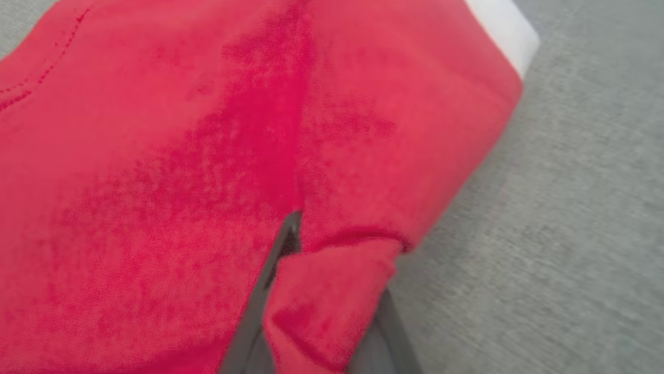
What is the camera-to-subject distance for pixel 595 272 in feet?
0.335

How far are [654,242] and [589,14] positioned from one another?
7.3cm

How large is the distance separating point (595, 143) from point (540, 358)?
0.056 meters

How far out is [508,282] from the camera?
0.105 meters

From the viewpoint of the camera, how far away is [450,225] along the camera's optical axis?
0.113 meters

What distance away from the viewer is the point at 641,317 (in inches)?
3.82

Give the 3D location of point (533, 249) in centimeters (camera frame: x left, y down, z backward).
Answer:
(-4.8, 1.5, -10.6)

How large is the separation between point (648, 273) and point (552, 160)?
0.033m

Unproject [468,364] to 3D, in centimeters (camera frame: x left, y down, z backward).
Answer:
(-3.0, 3.9, -10.1)

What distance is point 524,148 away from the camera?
11.7 cm

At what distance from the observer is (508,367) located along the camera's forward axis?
0.099 metres

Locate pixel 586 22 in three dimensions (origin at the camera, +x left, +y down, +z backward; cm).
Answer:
(-7.8, -5.0, -13.0)

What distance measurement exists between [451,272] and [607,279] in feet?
0.112

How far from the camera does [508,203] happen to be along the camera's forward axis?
0.112 metres

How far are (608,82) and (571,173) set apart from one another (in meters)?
0.032

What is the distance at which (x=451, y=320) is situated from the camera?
0.343 feet

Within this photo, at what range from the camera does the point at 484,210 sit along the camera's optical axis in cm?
11.2
